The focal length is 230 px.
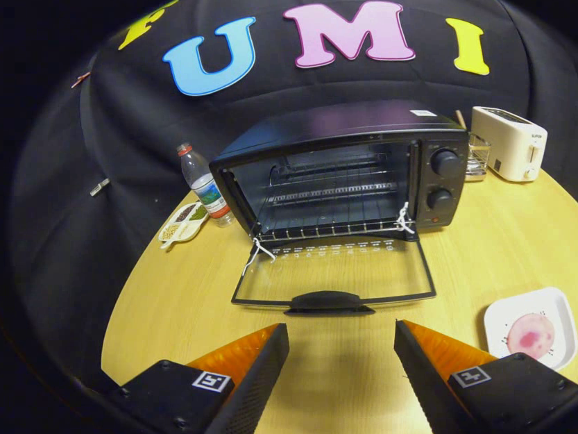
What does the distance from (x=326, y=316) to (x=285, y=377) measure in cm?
10.9

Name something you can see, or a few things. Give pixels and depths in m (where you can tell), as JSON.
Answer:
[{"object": "toaster oven door", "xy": [334, 273], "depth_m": 0.308}, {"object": "pink round slice", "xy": [531, 335]}, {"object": "white square plate", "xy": [562, 307]}, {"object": "wooden table", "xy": [517, 251], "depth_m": 0.213}, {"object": "white toaster", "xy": [510, 144], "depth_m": 0.283}, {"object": "water bottle", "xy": [205, 185]}]

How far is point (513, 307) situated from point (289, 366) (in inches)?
11.89

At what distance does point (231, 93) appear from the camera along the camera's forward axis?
1.944 feet

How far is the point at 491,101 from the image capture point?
457 mm

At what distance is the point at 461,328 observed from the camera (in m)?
0.178

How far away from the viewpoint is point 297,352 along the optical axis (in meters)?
0.237

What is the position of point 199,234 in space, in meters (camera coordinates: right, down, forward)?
(-0.215, 0.042, 0.511)

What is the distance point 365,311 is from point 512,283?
0.721 feet

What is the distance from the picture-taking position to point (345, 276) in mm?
298

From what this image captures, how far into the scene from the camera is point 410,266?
0.896ft

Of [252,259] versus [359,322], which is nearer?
[359,322]

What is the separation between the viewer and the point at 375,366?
189 mm

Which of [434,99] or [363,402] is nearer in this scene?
[363,402]

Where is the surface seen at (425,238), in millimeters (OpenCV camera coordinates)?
(209, 36, 304)

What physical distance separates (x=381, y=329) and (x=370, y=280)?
0.079 m

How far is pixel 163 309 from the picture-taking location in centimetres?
37.0
